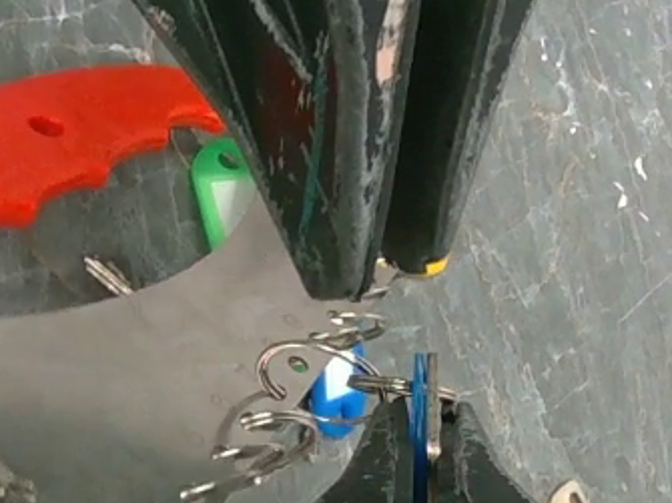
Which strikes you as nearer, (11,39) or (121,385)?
(121,385)

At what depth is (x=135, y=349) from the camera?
174 mm

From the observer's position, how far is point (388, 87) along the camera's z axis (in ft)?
0.356

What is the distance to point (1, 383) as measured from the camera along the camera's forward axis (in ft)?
0.555

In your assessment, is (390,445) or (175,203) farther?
(175,203)

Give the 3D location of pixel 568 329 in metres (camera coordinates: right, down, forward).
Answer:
(0.091, 0.030, 0.327)

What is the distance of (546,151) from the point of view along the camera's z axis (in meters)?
0.336

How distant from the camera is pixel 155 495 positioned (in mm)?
170

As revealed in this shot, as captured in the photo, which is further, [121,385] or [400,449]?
[121,385]

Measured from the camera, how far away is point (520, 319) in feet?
1.013

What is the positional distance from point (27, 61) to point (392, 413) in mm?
128

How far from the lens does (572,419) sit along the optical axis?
1.046 feet

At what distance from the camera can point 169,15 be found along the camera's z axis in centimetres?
13.0

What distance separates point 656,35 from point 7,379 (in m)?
0.353

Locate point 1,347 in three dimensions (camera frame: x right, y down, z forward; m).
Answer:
(-0.063, 0.019, 0.172)

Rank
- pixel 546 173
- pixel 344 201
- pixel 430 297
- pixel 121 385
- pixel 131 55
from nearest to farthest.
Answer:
pixel 344 201
pixel 121 385
pixel 131 55
pixel 430 297
pixel 546 173

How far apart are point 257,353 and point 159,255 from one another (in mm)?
56

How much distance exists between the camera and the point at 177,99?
0.215m

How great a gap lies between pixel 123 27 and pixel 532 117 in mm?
168

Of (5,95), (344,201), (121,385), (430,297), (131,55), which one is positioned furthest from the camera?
(430,297)

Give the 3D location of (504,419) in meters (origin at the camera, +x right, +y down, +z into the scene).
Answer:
(0.059, 0.059, 0.294)

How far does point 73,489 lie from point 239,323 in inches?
1.77

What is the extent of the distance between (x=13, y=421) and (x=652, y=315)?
0.284 metres
